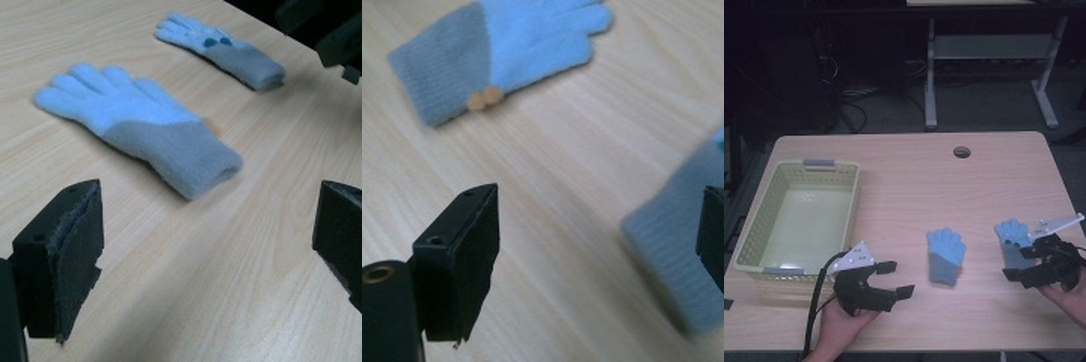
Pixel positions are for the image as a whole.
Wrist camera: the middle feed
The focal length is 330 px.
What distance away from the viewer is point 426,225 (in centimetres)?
17.5

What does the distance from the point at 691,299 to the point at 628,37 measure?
0.149 meters

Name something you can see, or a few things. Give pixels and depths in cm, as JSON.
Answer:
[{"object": "plain glove", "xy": [492, 52], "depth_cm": 19.2}]

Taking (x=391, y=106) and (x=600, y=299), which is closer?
(x=600, y=299)

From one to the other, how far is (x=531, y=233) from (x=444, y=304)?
9.7cm

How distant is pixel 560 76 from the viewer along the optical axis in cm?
19.2

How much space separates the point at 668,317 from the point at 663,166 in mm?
71

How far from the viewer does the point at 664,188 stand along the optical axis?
158mm

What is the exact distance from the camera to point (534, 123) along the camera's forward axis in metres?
0.184

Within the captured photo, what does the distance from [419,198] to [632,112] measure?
0.406 ft

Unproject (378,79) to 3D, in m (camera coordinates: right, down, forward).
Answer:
(-0.105, -0.065, 0.216)

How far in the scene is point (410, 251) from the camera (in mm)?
171

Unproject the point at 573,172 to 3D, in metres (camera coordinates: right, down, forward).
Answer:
(0.016, -0.004, 0.170)

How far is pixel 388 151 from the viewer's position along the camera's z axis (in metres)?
0.195

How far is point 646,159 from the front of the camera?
165 millimetres

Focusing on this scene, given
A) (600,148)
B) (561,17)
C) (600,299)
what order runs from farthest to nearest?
(561,17)
(600,148)
(600,299)

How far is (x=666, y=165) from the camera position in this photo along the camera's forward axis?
0.162 metres

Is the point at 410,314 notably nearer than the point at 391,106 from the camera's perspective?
Yes
